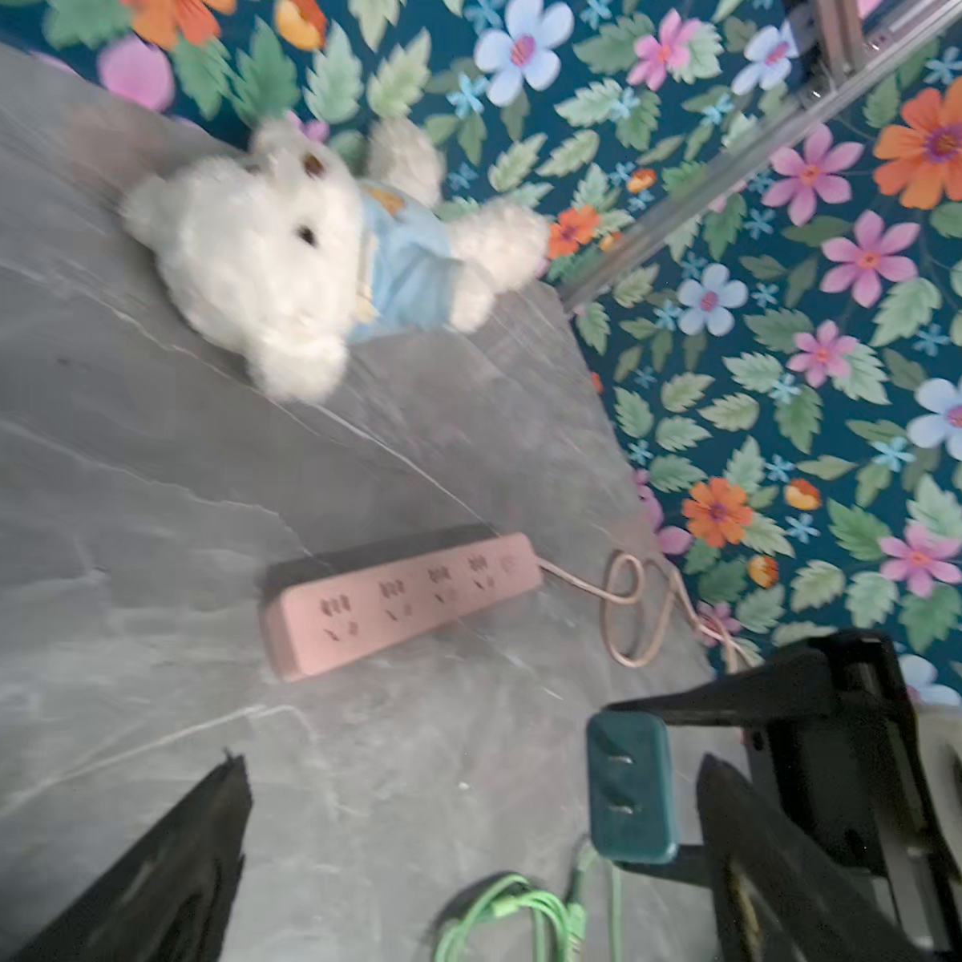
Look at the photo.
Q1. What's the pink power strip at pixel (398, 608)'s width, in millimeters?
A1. Around 44 mm

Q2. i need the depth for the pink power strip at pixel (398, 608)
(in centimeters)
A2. Around 33 cm

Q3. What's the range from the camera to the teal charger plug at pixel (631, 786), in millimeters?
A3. Around 173 mm

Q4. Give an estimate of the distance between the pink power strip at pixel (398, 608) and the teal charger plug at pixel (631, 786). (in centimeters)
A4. Around 18 cm

